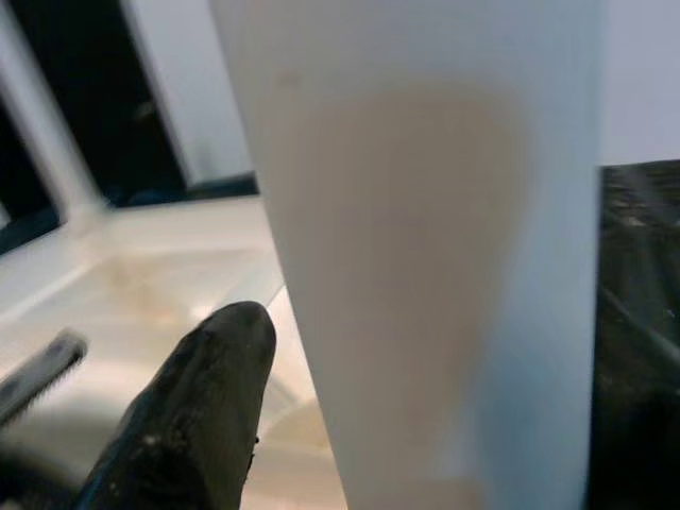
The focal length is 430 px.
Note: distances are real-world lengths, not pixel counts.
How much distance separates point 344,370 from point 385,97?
3.9 centimetres

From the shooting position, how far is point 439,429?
6.1 centimetres

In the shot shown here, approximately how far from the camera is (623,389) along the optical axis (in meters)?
0.056

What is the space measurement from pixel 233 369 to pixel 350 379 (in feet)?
0.070

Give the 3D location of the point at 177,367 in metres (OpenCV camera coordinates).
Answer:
(-0.026, 0.019, 0.068)

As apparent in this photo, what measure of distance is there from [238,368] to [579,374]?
5.2cm

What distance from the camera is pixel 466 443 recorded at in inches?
2.37

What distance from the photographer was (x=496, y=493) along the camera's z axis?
0.061 m

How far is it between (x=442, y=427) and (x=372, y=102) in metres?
0.045

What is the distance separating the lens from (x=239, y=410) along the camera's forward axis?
71mm

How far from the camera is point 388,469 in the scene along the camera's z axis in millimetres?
67

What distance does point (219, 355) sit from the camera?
2.82 inches

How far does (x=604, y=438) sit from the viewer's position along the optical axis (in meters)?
0.056

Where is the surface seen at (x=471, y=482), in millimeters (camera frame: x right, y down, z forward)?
(19, 34, 62)

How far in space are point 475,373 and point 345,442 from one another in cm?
2.7

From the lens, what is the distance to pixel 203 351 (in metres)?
0.071

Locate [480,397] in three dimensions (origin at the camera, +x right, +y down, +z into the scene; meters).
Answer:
(0.019, 0.020, 0.058)
